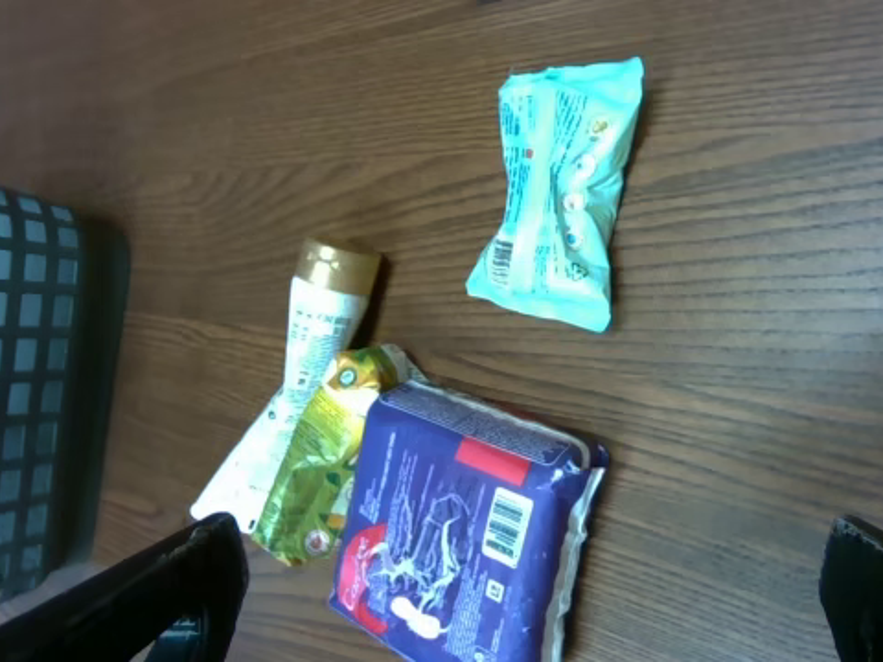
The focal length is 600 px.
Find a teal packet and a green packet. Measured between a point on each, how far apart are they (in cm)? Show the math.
Teal packet: pixel (565, 103), depth: about 29.0 cm
Green packet: pixel (304, 513), depth: about 34.3 cm
Difference in the image plane: about 26.2 cm
Depth difference = 34.3 - 29.0 = 5.3 cm
Distance = sqrt(difference in the image plane^2 + depth difference^2) = sqrt(26.2^2 + 5.3^2) = 26.7 cm
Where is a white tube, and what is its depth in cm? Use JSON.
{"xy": [333, 282], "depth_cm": 35.4}
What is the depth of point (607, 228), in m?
0.303
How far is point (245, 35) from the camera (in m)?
0.473
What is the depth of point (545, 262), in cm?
29.4
